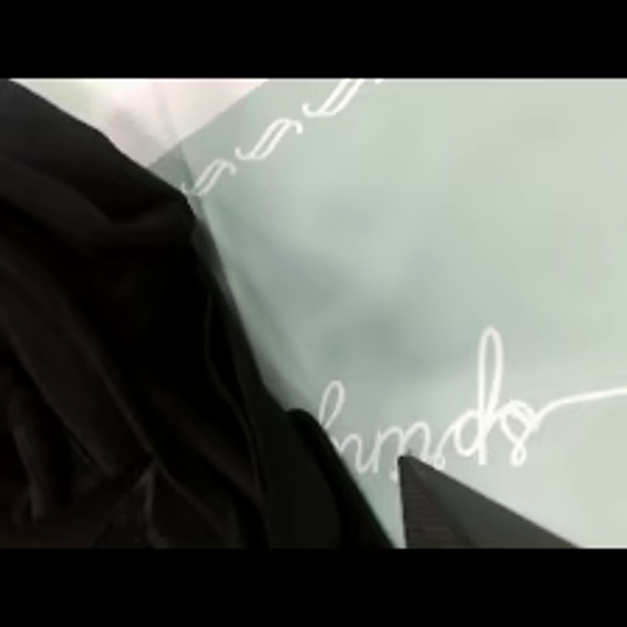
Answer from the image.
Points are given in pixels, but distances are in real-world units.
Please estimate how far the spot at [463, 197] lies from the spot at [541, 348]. 54 mm.
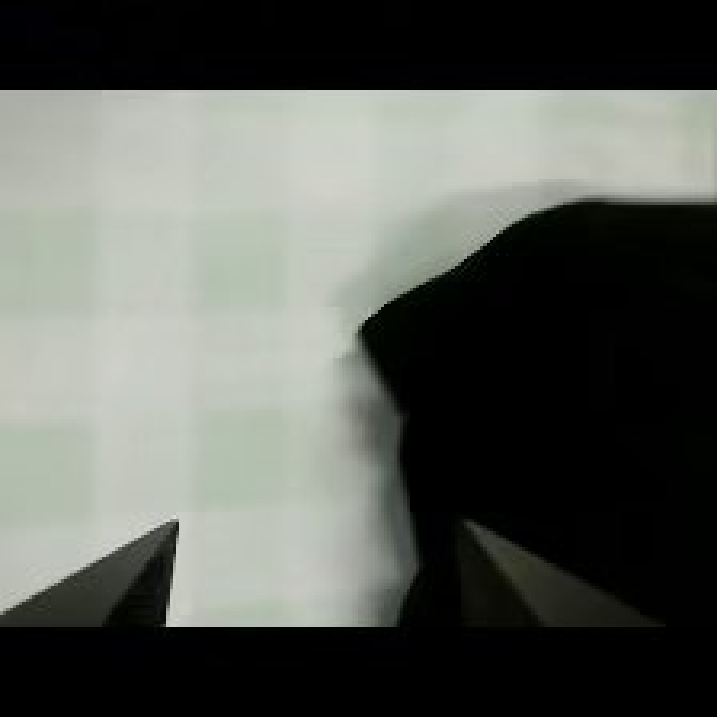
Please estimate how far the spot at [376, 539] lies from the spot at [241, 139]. 192 mm.
